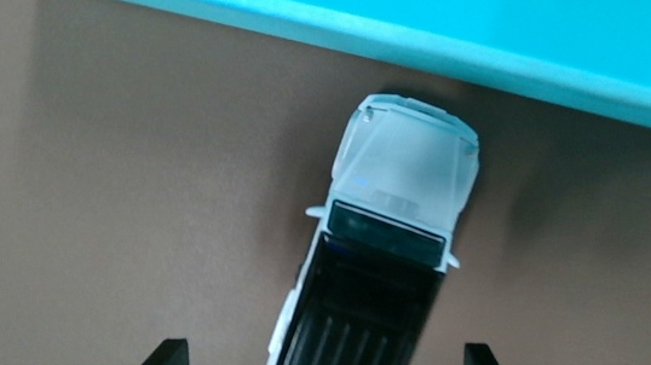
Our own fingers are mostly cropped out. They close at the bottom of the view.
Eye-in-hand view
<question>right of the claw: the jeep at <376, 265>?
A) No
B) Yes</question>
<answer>B) Yes</answer>
